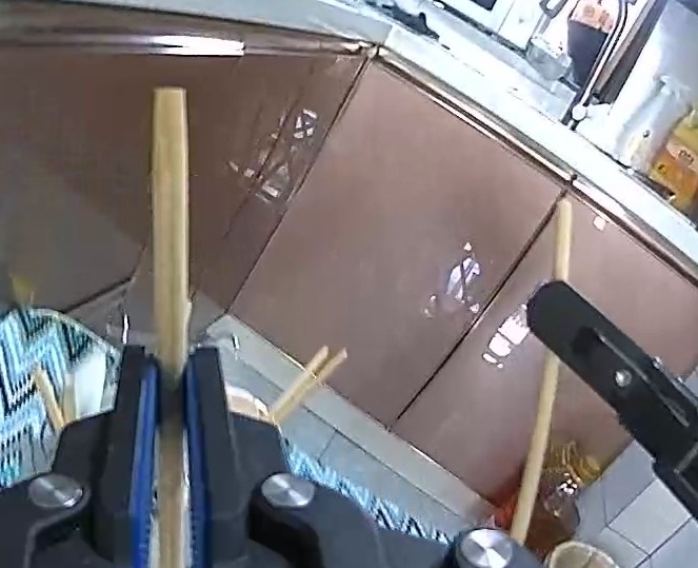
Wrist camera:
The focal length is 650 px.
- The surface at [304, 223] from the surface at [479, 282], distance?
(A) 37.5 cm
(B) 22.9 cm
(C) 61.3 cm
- (A) 37.5 cm
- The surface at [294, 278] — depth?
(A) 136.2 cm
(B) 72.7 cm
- (A) 136.2 cm
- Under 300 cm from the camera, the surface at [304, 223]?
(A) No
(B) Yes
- (B) Yes
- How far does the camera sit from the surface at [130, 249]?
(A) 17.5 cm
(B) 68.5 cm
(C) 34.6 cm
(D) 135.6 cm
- (B) 68.5 cm
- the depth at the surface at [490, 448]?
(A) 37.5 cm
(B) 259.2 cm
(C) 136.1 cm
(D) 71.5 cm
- (C) 136.1 cm
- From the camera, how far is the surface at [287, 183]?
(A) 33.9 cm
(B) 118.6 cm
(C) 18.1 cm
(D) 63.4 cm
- (B) 118.6 cm
